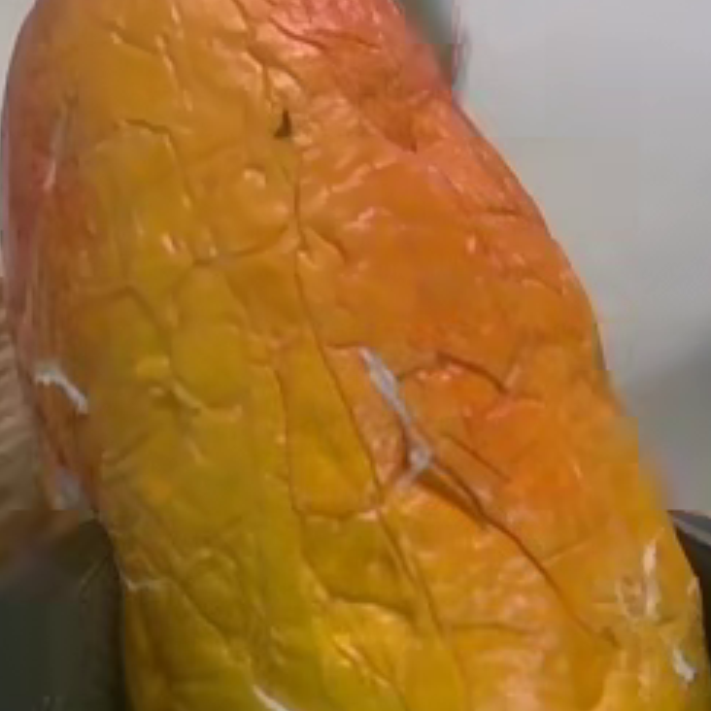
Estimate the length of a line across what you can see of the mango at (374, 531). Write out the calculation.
Real size ≈ 3.7 cm
Opposite edges: (122, 586), (644, 474)
Size in the image = √((644 - 122)² + (586 - 474)²) = 534 px
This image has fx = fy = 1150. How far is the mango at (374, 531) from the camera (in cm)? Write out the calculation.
Depth = focal length · real size / size in the image = 1150 · 3.7 / 534 = 8.0 cm
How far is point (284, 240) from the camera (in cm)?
8.0
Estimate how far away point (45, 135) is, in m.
0.093
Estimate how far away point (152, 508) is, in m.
0.081
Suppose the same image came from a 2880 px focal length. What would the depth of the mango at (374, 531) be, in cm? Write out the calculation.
Depth = focal length · real size / size in the image = 2880 · 3.7 / 534 = 20.0 cm
